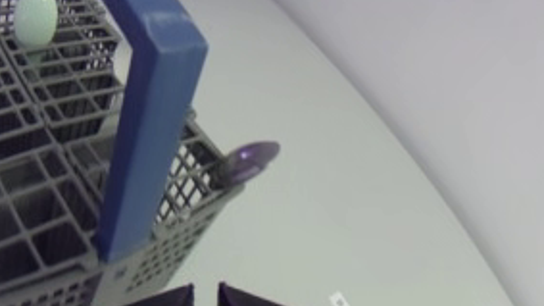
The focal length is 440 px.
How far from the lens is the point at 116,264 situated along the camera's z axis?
0.15 m

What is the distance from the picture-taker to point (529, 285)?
46.8 cm

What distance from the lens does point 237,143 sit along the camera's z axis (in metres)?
0.42

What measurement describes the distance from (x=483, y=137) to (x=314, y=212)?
0.849ft

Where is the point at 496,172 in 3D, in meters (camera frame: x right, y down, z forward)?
(0.283, 0.020, 0.496)

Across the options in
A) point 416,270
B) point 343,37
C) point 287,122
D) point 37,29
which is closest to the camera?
point 37,29

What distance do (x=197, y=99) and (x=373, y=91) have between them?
288 millimetres

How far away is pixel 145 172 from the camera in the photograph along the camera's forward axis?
0.412ft

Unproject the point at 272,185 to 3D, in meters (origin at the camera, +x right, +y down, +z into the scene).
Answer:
(0.000, 0.030, 0.400)

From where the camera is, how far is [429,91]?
1.811ft

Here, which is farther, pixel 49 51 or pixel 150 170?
pixel 49 51

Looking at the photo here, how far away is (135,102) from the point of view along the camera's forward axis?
10.9 cm

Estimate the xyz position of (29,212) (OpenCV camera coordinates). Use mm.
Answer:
(-91, 22, 146)

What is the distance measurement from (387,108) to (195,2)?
0.31 m

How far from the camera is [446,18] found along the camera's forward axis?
515 millimetres

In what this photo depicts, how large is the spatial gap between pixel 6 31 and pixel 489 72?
50.1 cm

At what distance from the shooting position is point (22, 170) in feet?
0.50

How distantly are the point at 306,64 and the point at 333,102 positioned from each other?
78mm

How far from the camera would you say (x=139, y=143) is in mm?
116

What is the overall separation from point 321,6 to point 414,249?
400mm

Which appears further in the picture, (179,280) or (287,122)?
(287,122)

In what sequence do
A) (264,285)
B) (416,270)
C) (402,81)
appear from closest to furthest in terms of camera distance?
(264,285)
(416,270)
(402,81)

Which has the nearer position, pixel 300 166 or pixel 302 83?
pixel 300 166
